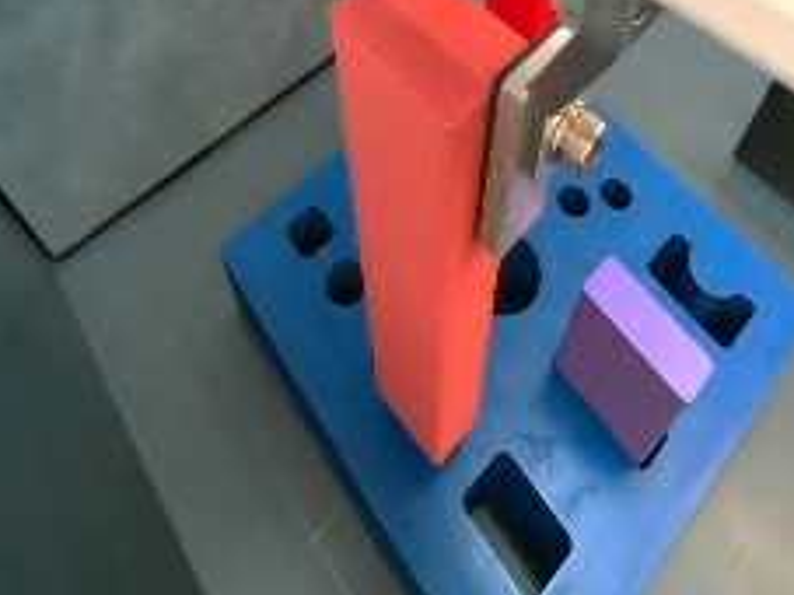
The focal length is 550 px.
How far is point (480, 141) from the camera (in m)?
0.12
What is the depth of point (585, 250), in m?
0.30
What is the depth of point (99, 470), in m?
0.26
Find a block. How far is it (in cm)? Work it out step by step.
Pixel: (624, 351)
Edges: (585, 401), (669, 316)
Span in the image = sqrt((669 - 585)^2 + (401 - 316)^2) = 120 px
True span ≈ 5.1 cm
Depth = focal length * true span / span in the image = 550 * 5.1 / 120 = 23.4 cm
